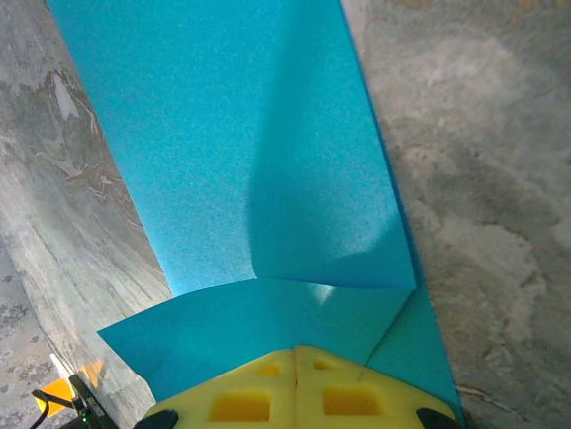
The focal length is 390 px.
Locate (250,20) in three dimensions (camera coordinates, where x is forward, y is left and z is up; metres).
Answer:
(0.070, 0.006, 0.035)

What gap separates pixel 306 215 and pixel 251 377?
33mm

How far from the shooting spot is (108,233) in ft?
0.582

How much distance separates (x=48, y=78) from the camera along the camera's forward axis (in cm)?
16.3

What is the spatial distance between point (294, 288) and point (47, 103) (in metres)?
0.157

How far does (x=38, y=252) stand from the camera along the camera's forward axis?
0.362 metres

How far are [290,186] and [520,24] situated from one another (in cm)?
4.5

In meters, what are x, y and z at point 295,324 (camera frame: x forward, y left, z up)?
(0.090, -0.002, -0.026)

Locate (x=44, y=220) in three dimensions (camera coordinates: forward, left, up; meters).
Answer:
(0.285, 0.177, -0.004)

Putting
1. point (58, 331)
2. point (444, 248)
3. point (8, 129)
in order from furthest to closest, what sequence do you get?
point (58, 331) > point (8, 129) > point (444, 248)

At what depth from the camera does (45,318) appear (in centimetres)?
54.5

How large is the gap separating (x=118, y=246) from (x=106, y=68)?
3.21 inches

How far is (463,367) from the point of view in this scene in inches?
2.38

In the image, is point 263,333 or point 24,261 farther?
point 24,261

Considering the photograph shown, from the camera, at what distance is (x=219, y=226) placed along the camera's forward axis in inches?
4.00

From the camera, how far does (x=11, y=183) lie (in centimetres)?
33.7

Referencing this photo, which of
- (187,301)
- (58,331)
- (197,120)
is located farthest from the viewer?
(58,331)

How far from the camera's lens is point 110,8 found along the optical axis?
10.6 cm

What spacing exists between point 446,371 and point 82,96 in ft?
0.476

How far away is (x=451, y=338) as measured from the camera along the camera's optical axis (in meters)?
0.060

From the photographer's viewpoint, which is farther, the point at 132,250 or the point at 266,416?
the point at 132,250

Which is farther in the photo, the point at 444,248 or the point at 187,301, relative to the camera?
the point at 187,301

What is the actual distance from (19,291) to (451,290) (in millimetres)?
753
